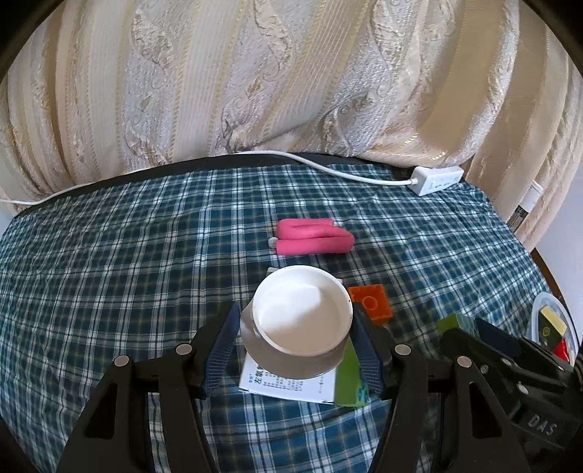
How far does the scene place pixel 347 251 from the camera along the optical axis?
9.09 inches

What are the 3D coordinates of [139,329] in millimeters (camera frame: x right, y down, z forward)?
(-131, 71, 149)

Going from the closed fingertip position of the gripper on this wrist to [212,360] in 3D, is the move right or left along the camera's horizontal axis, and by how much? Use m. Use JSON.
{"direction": "left", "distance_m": 0.031}

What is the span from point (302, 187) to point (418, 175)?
19.6 centimetres

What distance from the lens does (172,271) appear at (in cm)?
19.2

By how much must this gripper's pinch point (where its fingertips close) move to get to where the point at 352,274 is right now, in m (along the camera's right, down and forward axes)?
(0.059, -0.007, 0.082)

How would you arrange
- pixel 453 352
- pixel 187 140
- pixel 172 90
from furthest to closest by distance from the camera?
pixel 187 140 > pixel 172 90 > pixel 453 352

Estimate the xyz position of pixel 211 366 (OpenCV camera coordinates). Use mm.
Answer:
(-31, 47, 74)

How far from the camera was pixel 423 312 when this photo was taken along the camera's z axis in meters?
0.19

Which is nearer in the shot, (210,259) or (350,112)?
(210,259)

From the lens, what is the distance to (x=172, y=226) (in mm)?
232

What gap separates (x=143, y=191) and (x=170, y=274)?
0.18m

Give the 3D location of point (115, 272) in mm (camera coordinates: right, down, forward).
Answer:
(-187, 28, 181)

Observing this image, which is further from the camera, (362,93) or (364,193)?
(364,193)

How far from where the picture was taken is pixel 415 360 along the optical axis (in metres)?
0.07

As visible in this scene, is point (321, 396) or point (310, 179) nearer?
point (321, 396)

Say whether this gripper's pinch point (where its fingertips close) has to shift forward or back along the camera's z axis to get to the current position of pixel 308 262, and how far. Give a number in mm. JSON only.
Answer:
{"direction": "forward", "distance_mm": 87}

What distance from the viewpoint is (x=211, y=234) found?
23.0 cm

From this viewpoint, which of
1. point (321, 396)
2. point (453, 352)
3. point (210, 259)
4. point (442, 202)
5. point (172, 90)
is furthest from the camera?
point (442, 202)

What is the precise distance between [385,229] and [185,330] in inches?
9.60

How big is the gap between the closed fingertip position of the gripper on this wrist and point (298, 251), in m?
0.09

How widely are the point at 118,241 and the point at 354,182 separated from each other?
340mm

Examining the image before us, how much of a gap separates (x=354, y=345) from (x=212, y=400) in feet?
0.35

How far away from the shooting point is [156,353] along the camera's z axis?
13.9cm

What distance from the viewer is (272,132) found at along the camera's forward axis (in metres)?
0.32

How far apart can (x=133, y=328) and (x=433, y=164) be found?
45.9cm

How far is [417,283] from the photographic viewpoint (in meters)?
0.21
